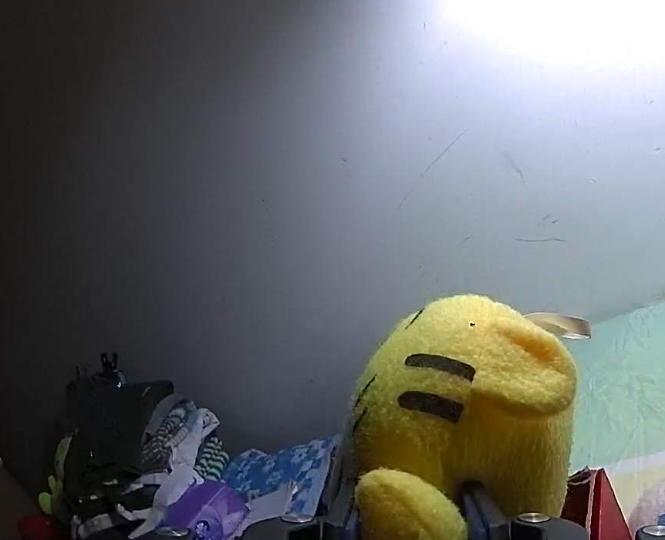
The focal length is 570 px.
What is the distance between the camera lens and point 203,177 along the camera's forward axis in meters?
0.842

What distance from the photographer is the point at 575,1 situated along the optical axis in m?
0.540

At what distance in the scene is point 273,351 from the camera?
92.5cm

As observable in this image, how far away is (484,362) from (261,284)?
767 mm

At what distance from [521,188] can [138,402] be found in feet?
2.155

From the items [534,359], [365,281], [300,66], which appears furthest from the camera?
[365,281]

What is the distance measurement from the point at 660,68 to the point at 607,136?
10.3 centimetres

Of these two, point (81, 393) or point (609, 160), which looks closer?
point (609, 160)

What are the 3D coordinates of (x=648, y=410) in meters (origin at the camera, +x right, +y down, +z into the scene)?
(0.293, 0.125, 0.468)

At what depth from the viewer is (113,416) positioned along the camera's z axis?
87.6cm

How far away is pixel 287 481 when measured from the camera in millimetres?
779

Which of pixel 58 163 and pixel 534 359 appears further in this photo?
pixel 58 163

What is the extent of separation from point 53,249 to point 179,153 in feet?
1.357

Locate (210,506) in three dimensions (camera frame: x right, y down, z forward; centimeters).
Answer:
(-17.4, 31.6, 73.3)

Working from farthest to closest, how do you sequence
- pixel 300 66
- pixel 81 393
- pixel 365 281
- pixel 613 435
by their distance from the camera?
pixel 81 393 → pixel 365 281 → pixel 300 66 → pixel 613 435

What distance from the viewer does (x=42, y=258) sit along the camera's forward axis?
109.3 cm

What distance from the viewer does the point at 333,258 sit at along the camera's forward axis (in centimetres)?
80.7

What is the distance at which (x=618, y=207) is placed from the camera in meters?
0.612

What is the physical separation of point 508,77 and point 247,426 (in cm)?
74.9

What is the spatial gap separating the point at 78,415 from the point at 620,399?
3.469 feet

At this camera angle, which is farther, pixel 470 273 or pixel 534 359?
pixel 470 273

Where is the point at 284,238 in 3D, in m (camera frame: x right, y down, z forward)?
(-0.069, -0.045, 0.828)

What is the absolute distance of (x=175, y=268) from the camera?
3.091 ft
